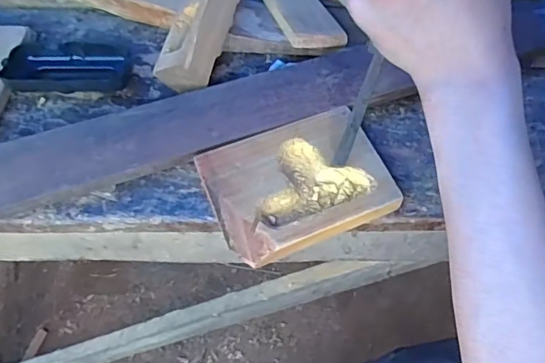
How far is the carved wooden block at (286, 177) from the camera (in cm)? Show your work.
Edge pixels: (216, 217), (376, 150)
True size ≈ 14.4 cm
Size in the image = √((376 - 216)² + (217 - 150)²) = 173 px
Focal length ≈ 510 px
Distance = focal length × true size / size in the image = 510 × 14.4 / 173 = 42.5 cm
